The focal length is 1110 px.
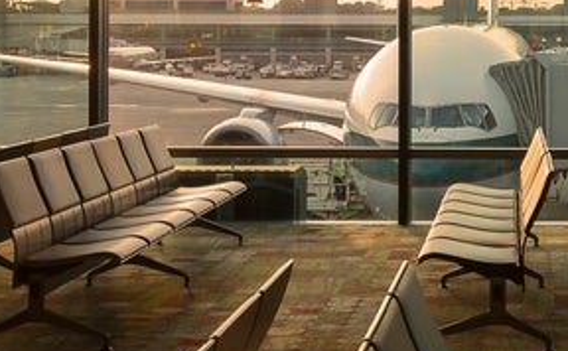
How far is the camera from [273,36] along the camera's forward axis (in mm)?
8365

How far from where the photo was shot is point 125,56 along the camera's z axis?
849 centimetres

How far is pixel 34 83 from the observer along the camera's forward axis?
850 cm

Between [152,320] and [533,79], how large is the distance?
3.83m

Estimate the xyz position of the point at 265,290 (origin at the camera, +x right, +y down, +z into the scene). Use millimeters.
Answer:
(-45, 284, 2773)

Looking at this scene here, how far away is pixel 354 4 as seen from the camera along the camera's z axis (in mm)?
8296

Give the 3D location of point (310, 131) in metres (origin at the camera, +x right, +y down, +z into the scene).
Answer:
(0.20, -0.34, 8.33)

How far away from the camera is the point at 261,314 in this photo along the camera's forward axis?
110 inches

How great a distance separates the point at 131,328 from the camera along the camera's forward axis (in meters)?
5.43

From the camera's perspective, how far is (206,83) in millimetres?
8463

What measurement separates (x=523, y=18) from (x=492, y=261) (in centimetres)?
352

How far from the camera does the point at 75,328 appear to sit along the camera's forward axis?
508cm

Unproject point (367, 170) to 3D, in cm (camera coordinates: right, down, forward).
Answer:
(63, -4, 833)

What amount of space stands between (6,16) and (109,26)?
0.79 metres

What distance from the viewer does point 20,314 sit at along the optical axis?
17.2ft

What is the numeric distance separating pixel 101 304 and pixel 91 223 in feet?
1.40

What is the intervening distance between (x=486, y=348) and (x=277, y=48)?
3879mm

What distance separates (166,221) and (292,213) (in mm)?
2550
